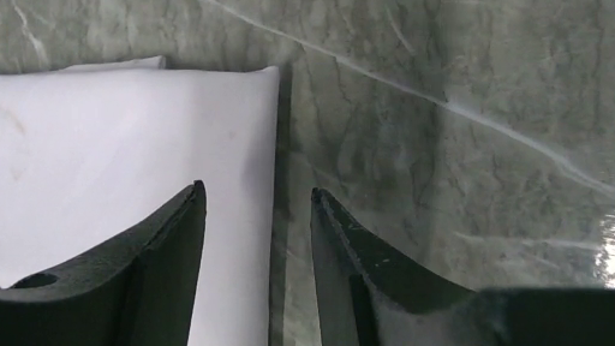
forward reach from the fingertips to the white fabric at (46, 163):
45 millimetres.
